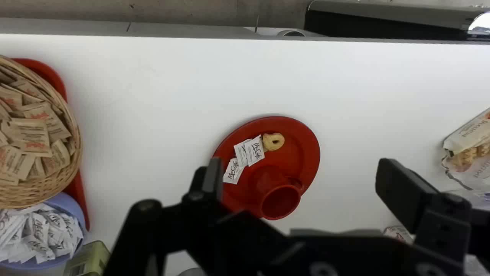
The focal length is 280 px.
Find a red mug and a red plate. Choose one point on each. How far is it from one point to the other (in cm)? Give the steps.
Red mug: pixel (278, 192), depth ≈ 59.7 cm
Red plate: pixel (293, 160), depth ≈ 62.6 cm
Gap in the image plane ≈ 7.5 cm
Depth gap = 62.6 - 59.7 = 2.9 cm
Distance = √(gap in the image plane² + depth gap²) = √(7.5² + 2.9²) = 8.0 cm
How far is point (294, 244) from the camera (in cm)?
8.3
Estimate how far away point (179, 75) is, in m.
0.48
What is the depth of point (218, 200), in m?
0.12
